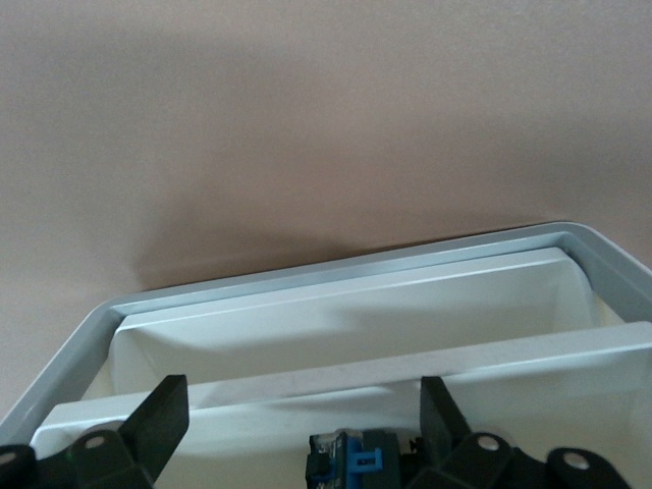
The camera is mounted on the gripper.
**Question:** How far to go forward till I'm level with the pulled-out drawer @ (345, 336)?
**Answer:** 2.4 in

**Question:** does the gripper need to shift left to line up with the pulled-out drawer @ (345, 336)
(Y/N)
**Answer:** N

